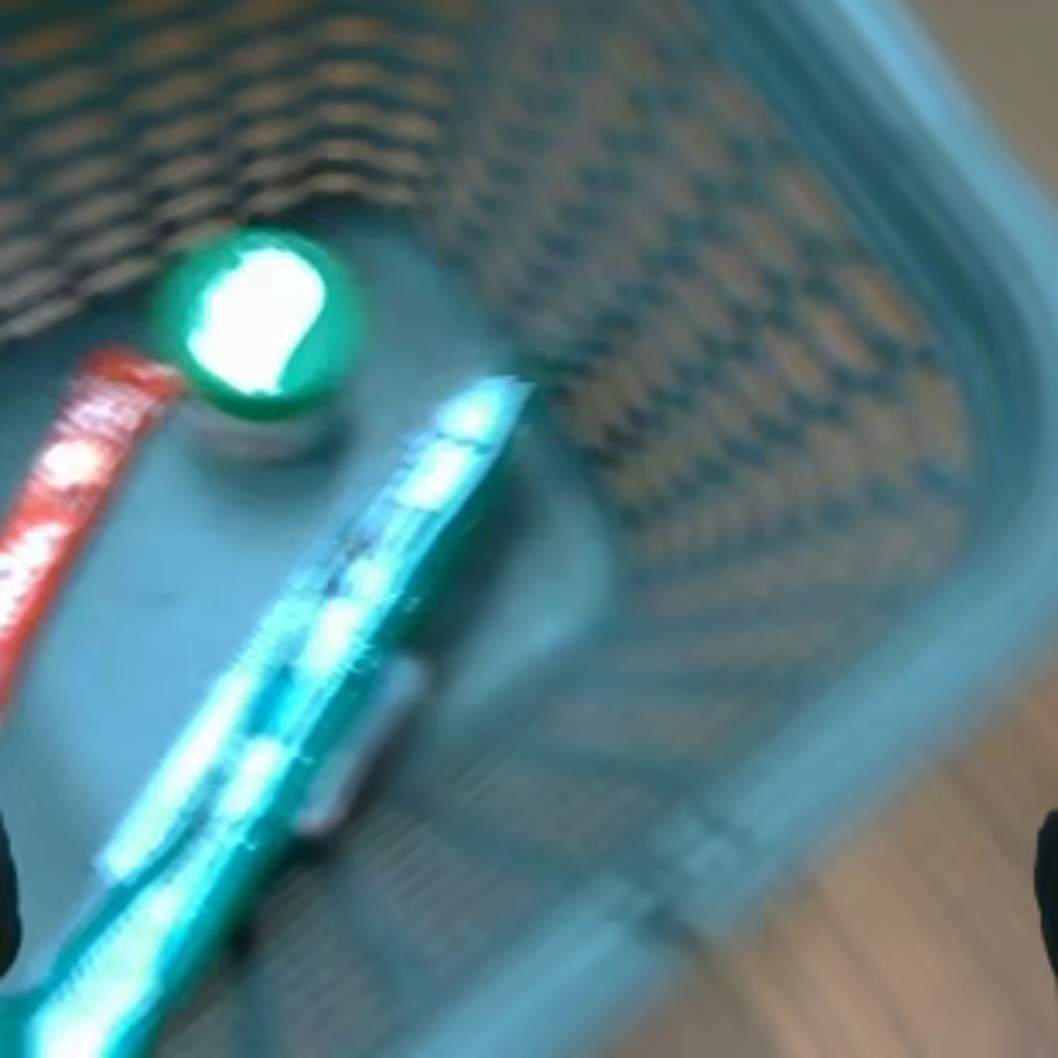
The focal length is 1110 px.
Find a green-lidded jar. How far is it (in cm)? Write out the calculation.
Pixel: (261, 302)
Edge pixels: (259, 230), (259, 459)
Size in the image = 459 − 230 = 229 px
True size ≈ 8.6 cm
Distance from the camera = focal length × true size ÷ size in the image = 1110 × 8.6 ÷ 229 = 41.7 cm
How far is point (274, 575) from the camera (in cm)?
44.3
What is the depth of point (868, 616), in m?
0.272
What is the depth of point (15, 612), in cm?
40.7
